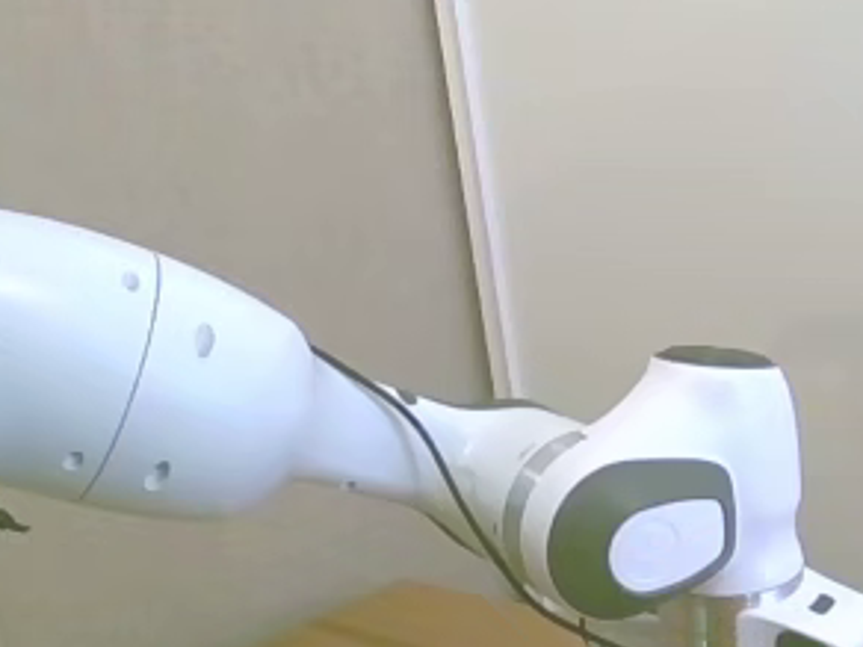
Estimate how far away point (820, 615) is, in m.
0.654
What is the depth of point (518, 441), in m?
0.644
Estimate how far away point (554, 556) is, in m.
0.584
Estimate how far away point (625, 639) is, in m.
0.726
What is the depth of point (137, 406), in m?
0.449
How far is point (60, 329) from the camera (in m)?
0.431
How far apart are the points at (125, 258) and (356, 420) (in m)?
0.180
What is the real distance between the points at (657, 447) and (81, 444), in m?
0.278
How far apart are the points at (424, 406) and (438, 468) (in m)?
0.037
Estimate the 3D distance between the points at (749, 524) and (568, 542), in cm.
11.3
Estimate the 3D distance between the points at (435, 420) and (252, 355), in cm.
19.2
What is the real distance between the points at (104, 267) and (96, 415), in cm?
5.8
